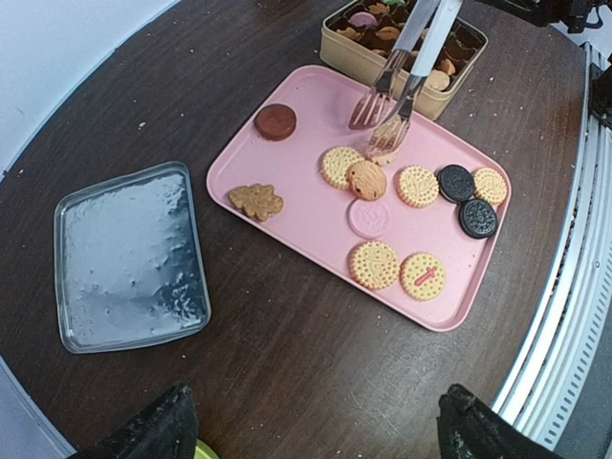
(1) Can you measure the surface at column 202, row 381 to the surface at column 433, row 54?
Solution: 358 millimetres
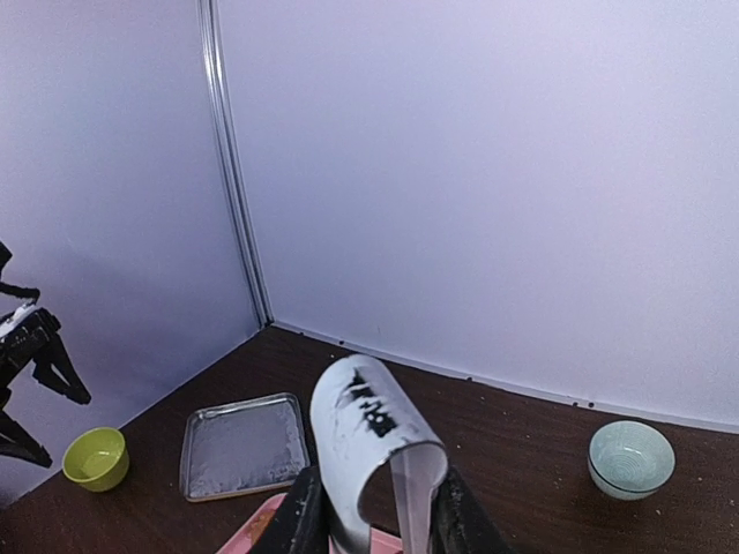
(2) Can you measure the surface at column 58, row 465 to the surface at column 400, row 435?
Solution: 733 millimetres
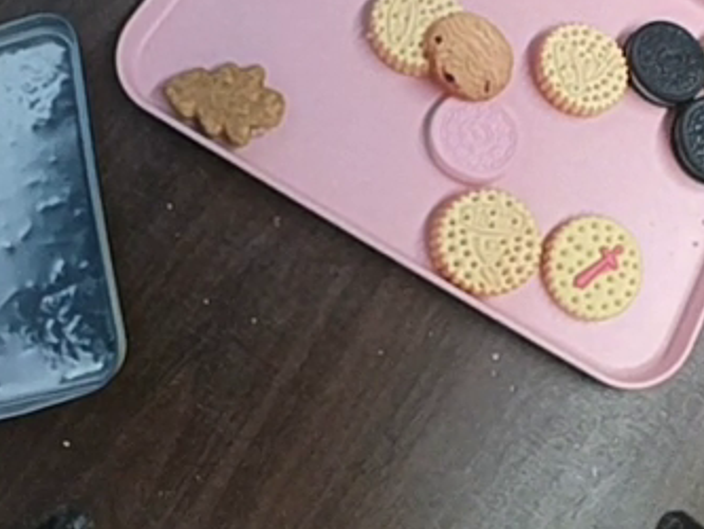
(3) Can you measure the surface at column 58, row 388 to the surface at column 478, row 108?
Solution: 231 millimetres
